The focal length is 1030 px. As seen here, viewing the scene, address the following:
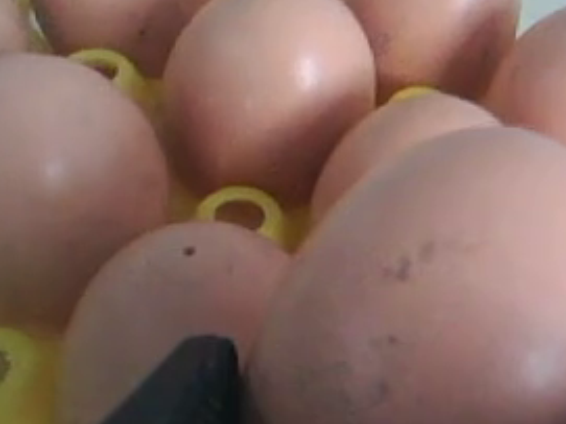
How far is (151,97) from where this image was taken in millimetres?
214

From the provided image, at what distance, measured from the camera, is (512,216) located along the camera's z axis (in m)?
0.10

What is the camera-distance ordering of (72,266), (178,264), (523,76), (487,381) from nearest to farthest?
(487,381)
(178,264)
(72,266)
(523,76)

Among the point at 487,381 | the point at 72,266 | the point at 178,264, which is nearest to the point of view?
the point at 487,381

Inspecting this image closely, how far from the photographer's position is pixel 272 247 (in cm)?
16.0

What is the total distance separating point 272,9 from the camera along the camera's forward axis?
0.629ft

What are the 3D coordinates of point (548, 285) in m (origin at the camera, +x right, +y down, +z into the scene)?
(0.026, 0.007, 0.099)

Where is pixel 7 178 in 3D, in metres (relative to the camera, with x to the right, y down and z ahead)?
(-0.043, -0.006, 0.170)

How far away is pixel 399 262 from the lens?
4.01 inches

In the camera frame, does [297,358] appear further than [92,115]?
No

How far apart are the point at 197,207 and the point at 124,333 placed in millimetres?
46

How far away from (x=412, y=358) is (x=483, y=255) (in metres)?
0.01

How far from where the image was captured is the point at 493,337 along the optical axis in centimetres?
9.8

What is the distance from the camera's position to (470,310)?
0.322 feet

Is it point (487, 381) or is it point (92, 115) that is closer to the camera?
point (487, 381)

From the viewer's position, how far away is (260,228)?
0.19 m

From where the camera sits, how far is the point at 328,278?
4.19 inches

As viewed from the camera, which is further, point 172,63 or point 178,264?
point 172,63

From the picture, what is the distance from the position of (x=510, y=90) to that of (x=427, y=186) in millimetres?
100

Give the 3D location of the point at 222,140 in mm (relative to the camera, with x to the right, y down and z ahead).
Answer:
(-11, -13, 194)

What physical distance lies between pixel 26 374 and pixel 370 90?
8.0 cm

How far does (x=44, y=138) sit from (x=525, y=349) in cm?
9.9
